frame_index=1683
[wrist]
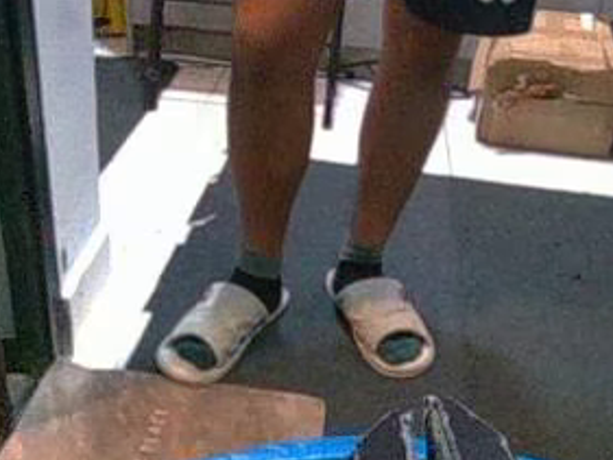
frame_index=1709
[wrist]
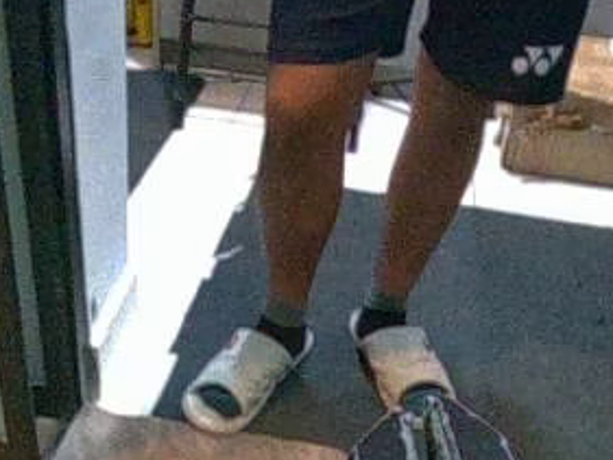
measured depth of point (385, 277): 122cm.
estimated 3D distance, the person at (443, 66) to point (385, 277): 31cm.
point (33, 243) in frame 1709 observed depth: 101cm.
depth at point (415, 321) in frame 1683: 118cm.
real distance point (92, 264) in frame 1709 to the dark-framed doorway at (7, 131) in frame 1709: 25cm.
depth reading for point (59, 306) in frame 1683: 111cm.
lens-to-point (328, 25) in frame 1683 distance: 101cm.
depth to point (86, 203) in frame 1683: 119cm.
